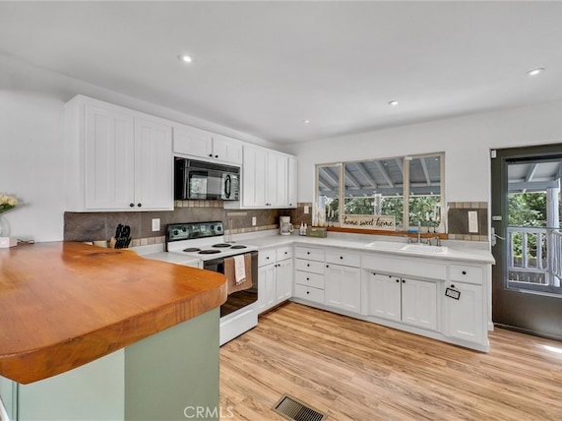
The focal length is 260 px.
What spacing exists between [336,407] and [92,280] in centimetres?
177

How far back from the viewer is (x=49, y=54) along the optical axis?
1.85m

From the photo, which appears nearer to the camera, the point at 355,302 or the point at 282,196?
the point at 355,302

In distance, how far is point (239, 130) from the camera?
3701 mm

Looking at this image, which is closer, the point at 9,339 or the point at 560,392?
the point at 9,339

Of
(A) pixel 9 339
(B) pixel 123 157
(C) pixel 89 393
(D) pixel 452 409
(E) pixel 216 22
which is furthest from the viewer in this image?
(B) pixel 123 157

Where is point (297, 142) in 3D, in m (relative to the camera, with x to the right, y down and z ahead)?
(0.28, -1.15, 4.43)

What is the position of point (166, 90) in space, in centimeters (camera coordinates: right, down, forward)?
(-106, -111, 243)

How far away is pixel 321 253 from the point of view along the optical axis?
3482 mm

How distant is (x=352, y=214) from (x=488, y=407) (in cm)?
255

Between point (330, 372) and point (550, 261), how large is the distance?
2678 mm

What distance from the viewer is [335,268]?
336 cm

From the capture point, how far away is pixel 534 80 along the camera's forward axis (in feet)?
7.34

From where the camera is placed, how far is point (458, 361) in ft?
7.80

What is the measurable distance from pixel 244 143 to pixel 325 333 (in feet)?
8.13

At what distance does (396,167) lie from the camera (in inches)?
143

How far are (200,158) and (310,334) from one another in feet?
7.37

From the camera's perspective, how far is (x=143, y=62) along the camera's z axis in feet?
6.40

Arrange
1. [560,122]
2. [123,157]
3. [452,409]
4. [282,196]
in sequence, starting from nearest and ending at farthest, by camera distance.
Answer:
[452,409] → [123,157] → [560,122] → [282,196]

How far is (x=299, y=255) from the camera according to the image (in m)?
3.67

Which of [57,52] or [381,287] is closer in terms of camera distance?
[57,52]

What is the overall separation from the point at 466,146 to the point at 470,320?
194 cm

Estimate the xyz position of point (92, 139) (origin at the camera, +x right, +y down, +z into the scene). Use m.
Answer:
(-1.48, -0.56, 2.05)
